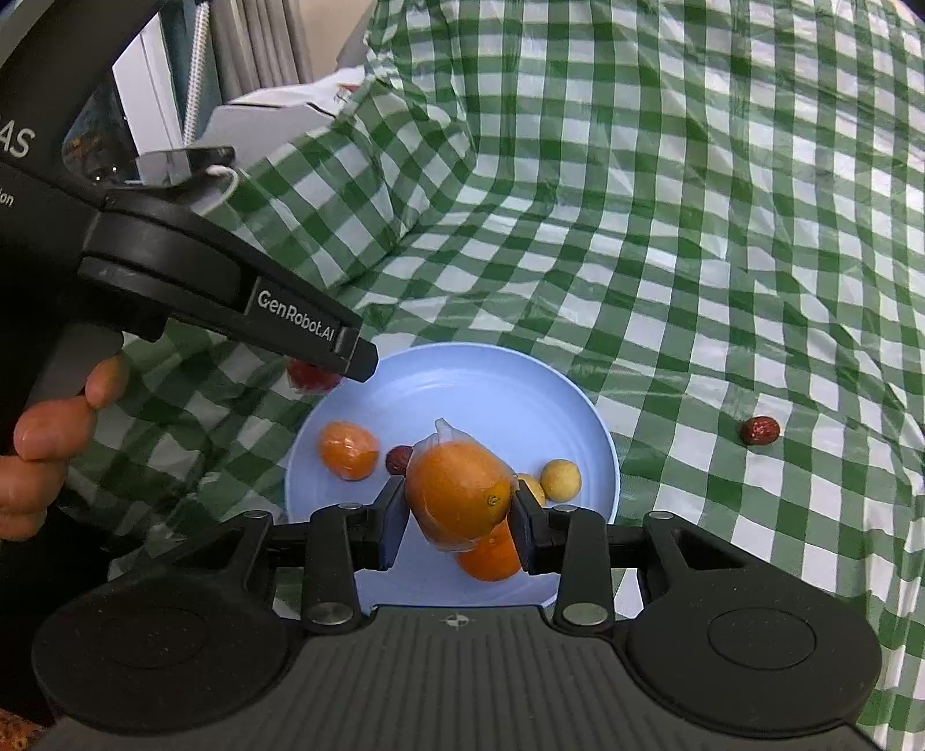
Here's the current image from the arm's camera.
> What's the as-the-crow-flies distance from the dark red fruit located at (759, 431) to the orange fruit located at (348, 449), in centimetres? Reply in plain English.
The actual distance between the dark red fruit located at (759, 431) and the orange fruit located at (348, 449) is close to 28.4 cm.
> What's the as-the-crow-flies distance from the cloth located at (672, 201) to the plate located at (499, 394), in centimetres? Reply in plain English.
The actual distance between the cloth located at (672, 201) and the plate located at (499, 394) is close to 33.7 cm.
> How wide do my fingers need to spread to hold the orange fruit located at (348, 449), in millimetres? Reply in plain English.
The span of the orange fruit located at (348, 449) from edge to edge is 39 mm.
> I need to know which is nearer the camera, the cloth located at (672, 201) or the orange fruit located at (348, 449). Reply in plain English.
Of the cloth located at (672, 201) and the orange fruit located at (348, 449), the camera is closer to the orange fruit.
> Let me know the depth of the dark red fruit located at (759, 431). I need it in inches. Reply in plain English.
Looking through the camera, the dark red fruit located at (759, 431) is about 10.1 in away.
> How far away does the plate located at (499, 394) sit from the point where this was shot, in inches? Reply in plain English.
The plate located at (499, 394) appears at a camera distance of 11.8 in.
